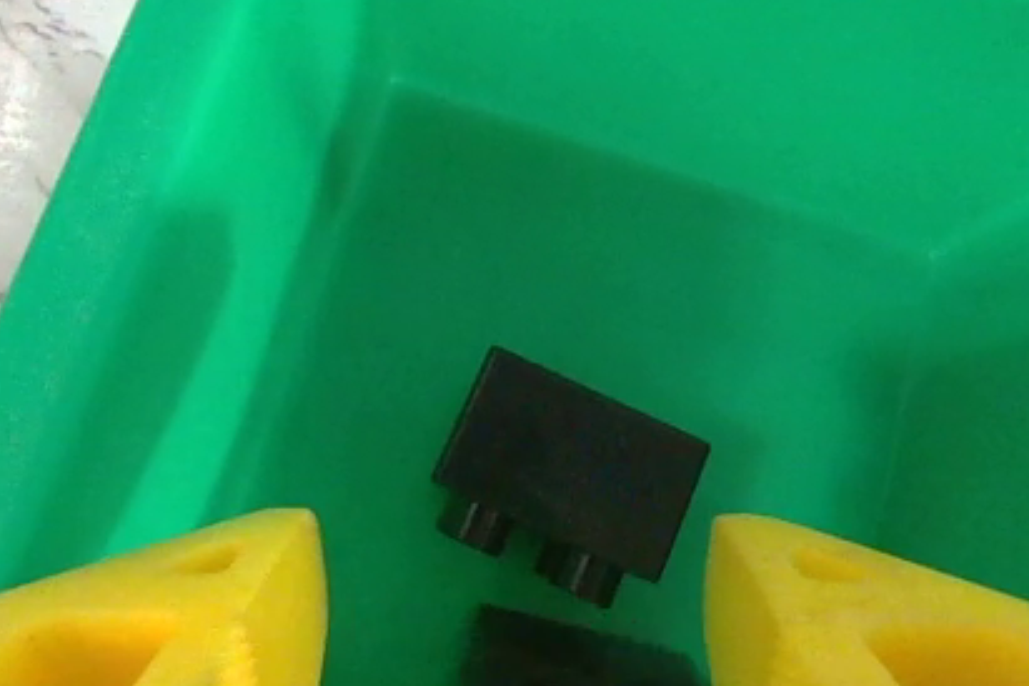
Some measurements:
The green bin sits 8.5 cm from the camera.
The length of the small black plastic brick is about 3.1 cm.
The span of the small black plastic brick from edge to edge is 2.0 cm.
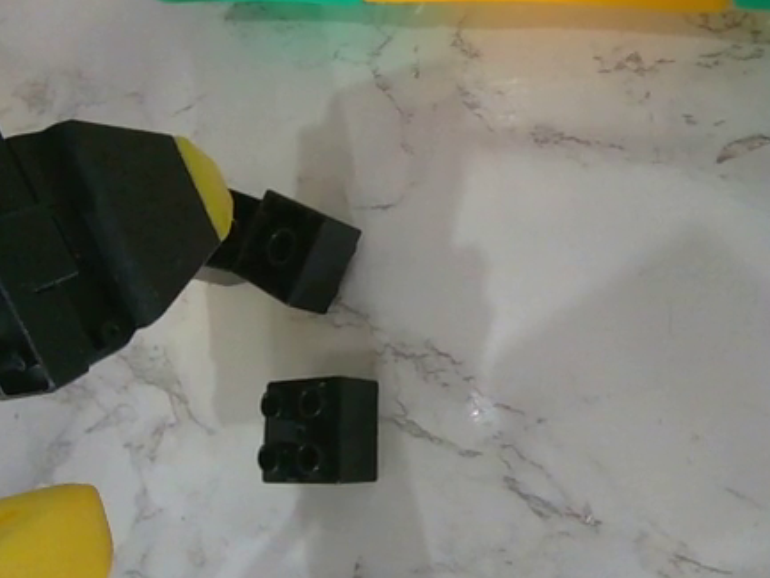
The loose black brick sits 20.9 cm from the camera.
The span of the loose black brick from edge to edge is 3.6 cm.
